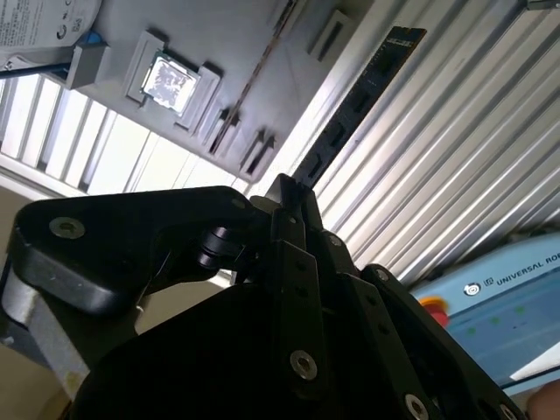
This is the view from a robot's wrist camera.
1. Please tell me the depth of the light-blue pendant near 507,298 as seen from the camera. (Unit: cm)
About 36.2 cm.
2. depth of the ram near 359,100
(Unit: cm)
About 13.5 cm.
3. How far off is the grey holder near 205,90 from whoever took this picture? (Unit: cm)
About 27.6 cm.
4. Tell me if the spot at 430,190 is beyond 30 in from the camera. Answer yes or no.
No.
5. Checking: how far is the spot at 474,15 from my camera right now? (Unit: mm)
About 264 mm.
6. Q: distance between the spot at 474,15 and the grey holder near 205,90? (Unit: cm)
About 21.7 cm.
